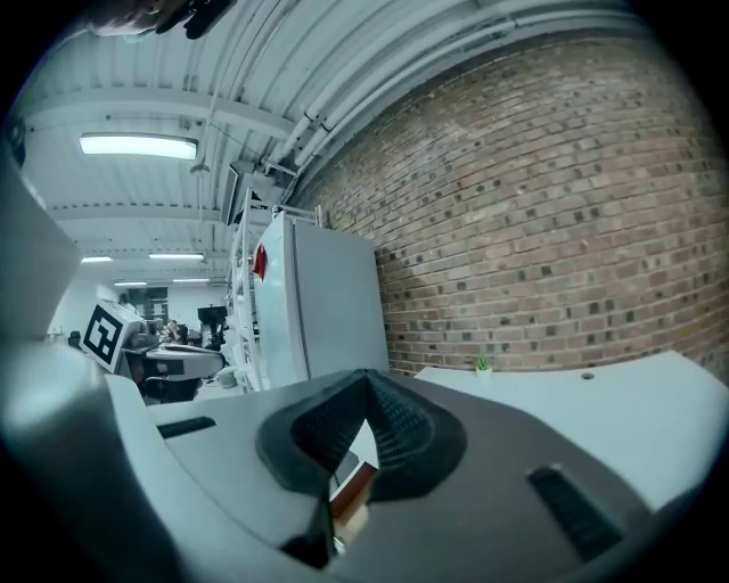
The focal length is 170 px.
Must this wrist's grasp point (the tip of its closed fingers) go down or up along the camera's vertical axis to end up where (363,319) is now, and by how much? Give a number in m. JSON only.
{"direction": "down", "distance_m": 0.098}

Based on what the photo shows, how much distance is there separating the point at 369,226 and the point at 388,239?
0.193 meters

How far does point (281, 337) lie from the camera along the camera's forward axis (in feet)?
1.990

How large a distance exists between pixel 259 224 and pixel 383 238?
974mm

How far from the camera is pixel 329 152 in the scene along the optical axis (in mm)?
1380

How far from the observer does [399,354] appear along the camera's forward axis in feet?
3.178

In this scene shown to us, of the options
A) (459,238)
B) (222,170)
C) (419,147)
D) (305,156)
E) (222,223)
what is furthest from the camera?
(222,223)

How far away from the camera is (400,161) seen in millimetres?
901

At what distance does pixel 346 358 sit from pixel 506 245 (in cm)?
82.9

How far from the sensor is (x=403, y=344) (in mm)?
946

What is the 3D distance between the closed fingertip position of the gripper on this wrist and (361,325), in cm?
73.2

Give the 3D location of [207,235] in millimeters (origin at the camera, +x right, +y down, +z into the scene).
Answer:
(-3118, -1062, 2617)

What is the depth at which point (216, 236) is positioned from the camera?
2.790 m

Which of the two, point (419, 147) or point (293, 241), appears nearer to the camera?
point (293, 241)

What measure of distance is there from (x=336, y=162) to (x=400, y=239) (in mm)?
1051

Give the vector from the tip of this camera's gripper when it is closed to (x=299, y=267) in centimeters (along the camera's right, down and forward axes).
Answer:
(-24.6, -13.6, 51.9)

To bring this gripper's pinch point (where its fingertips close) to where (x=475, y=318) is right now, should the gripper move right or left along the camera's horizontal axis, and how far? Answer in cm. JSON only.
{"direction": "right", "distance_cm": 49.0}

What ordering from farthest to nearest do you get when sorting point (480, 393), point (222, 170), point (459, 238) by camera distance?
point (222, 170) > point (459, 238) > point (480, 393)

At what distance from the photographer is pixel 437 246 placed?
0.793 m

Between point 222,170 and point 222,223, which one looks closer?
point 222,170

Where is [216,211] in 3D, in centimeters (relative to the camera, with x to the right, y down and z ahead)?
(-238.3, -124.4, 211.3)

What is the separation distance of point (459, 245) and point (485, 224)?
0.147 m

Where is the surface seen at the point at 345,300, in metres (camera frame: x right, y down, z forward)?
(-0.092, 0.051, 0.777)

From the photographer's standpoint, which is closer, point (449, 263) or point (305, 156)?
point (449, 263)

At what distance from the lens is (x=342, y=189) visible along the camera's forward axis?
128.0cm

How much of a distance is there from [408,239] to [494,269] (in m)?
0.458

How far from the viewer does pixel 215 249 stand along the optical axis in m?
3.005
